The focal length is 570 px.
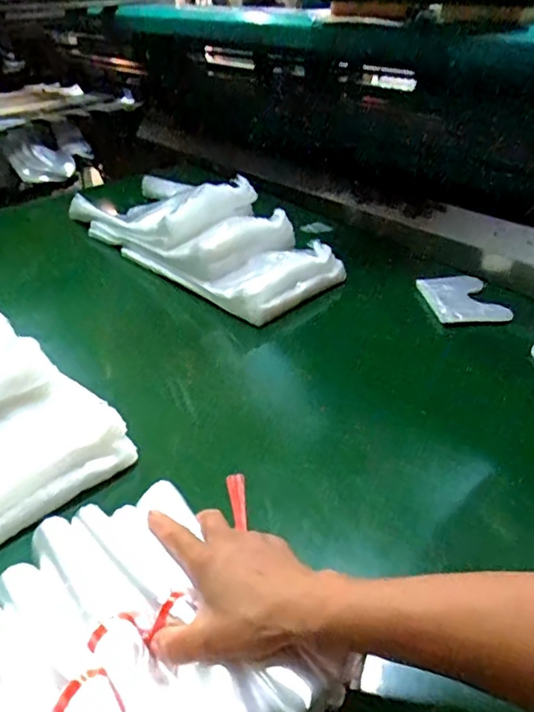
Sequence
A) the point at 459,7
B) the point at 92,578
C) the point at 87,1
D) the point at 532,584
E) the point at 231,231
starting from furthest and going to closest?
the point at 87,1
the point at 231,231
the point at 459,7
the point at 92,578
the point at 532,584

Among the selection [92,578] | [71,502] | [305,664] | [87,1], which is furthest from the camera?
[87,1]

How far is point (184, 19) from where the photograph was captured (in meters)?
1.111

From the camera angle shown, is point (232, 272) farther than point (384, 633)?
Yes

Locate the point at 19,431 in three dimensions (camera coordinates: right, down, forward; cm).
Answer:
(-24.8, 7.5, 57.1)

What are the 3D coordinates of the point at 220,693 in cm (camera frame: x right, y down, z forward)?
(-2.8, 20.7, 34.9)

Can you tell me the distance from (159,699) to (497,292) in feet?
2.310

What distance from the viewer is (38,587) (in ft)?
1.315

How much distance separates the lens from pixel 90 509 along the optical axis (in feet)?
1.460

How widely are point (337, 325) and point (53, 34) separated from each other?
1.283 metres

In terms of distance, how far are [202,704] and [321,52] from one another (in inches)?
37.62

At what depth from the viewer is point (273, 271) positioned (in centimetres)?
78.1

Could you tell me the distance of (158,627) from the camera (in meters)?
0.384

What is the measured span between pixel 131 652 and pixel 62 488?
201 mm

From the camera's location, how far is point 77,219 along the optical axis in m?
1.007

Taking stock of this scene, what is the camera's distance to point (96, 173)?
133.5 centimetres

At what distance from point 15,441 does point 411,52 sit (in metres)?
0.729

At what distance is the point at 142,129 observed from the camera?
5.134 feet

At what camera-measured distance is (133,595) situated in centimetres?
39.9

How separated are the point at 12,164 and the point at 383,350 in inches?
37.41

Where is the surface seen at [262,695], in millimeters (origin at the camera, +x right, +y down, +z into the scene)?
(-2, 207, 348)

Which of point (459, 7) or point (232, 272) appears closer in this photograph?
point (459, 7)

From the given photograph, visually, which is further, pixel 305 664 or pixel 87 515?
pixel 87 515
